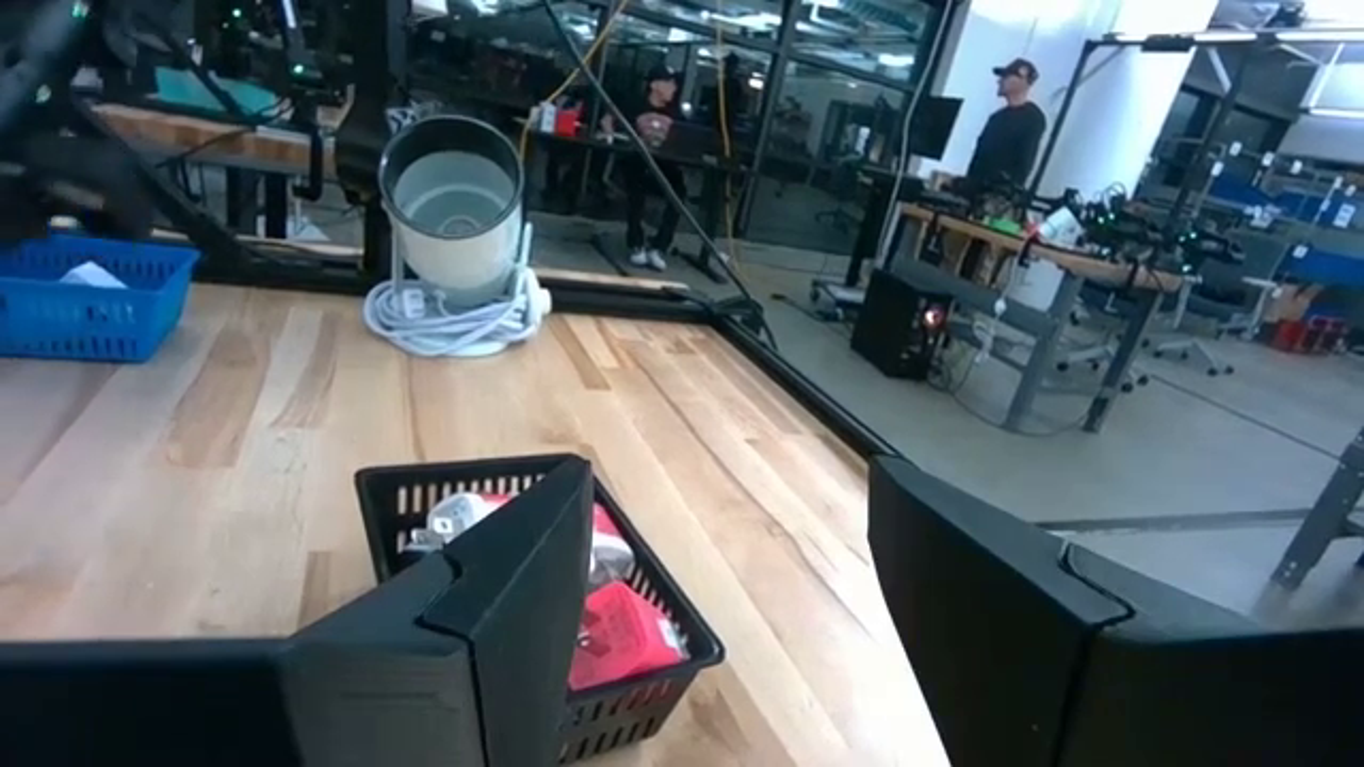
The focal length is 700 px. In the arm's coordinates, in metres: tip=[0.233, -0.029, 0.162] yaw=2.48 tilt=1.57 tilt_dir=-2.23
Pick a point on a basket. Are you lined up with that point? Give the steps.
Basket: at (683, 676)
Spot straight below the gripper: below the image
Offset right in the image ≈ 0.014 m
Offset up in the image ≈ 0.109 m
Image right, in the arm's axes = (cos(yaw), sin(yaw)) = (cos(2.48), sin(2.48)) = (-0.789, 0.614)
Image up, in the arm's axes = (-sin(yaw), cos(yaw)) = (-0.614, -0.789)
Move = offset right × image right + offset up × image up = 0.014 × (-0.789, 0.614) + 0.109 × (-0.614, -0.789) = (-0.078, -0.077) m
Target = tip + move = (0.233, -0.029) + (-0.078, -0.077) = (0.155, -0.106) m
Length of the move = √((-0.078)² + (-0.077)²) = 0.110 m
Lined up (within 0.02 m)? 0.110 ≥ 0.02, so no
